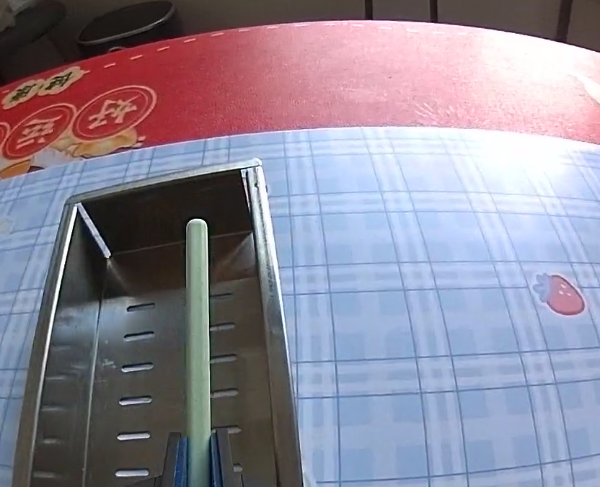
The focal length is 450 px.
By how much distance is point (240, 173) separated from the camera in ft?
0.660

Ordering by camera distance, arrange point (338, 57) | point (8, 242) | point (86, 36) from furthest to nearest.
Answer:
1. point (86, 36)
2. point (338, 57)
3. point (8, 242)

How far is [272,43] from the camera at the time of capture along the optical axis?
15.33 inches

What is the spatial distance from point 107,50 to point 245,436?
943 millimetres

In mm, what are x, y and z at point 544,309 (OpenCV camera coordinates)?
(121, 24, 194)

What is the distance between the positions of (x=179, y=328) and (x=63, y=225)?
73mm

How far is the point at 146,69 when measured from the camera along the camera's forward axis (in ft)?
1.239

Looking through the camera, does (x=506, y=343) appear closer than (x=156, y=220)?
Yes

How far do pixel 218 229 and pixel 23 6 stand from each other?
0.895 m

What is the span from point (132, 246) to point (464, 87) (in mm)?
279

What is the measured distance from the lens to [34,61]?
996 millimetres

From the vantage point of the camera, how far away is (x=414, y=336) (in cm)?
18.6

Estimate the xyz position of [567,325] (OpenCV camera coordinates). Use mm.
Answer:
(133, 31, 188)

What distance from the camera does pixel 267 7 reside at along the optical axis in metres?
1.029

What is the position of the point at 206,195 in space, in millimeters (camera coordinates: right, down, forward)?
(-43, -23, 207)

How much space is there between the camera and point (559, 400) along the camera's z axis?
0.537ft

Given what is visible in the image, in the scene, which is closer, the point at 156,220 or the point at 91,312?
the point at 91,312

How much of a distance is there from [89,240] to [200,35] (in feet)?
1.005

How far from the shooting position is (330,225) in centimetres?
22.9

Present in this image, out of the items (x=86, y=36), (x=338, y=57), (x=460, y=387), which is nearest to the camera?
(x=460, y=387)

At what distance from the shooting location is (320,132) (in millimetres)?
285

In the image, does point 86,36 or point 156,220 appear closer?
point 156,220

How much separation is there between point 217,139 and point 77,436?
8.04 inches
